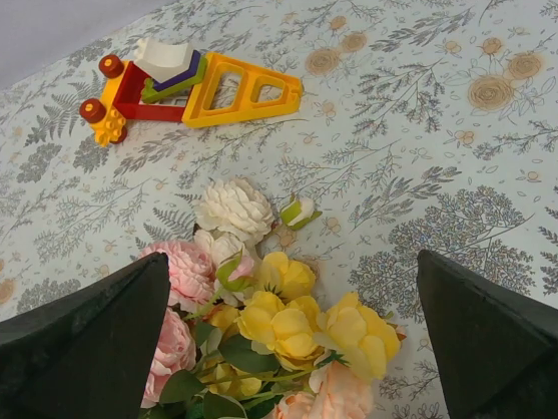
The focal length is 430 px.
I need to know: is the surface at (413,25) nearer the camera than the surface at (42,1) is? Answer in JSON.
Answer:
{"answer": true}
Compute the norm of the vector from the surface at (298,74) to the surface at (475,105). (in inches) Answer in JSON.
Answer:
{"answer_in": 7.6}
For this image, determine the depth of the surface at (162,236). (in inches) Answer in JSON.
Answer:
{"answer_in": 18.3}
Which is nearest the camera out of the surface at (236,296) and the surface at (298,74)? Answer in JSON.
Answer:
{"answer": "surface at (236,296)"}
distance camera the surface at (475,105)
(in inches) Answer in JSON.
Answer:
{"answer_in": 15.5}
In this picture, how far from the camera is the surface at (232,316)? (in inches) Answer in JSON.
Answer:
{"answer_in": 13.7}
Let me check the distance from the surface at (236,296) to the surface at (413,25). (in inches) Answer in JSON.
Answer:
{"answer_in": 13.3}
